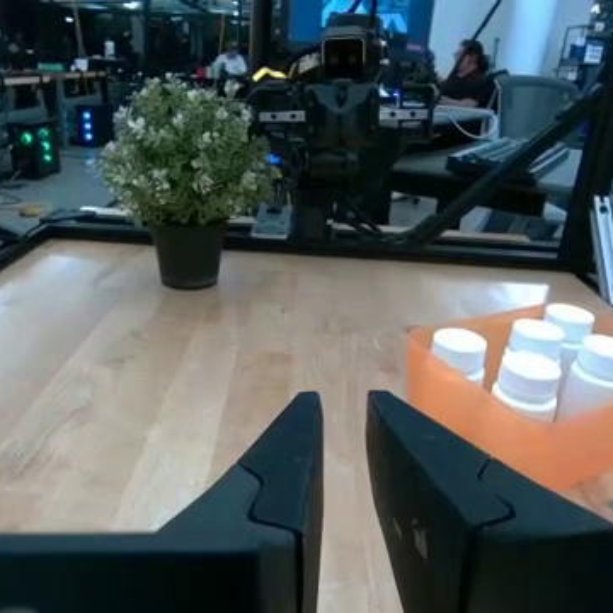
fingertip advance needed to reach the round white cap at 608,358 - 232 mm
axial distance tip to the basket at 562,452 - 178 mm
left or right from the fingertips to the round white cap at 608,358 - right
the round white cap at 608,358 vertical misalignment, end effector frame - down by 95 mm
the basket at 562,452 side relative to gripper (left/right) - right
